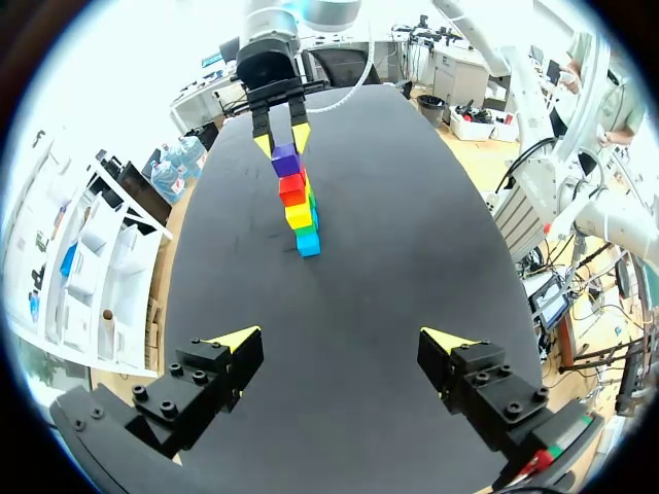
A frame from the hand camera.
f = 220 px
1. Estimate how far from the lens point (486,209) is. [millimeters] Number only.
350
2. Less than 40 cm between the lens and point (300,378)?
Yes.
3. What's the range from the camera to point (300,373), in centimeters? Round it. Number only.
27
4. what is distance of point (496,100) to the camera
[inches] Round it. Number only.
54
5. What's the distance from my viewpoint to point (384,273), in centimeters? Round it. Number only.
32
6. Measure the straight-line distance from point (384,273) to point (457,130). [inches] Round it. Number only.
75
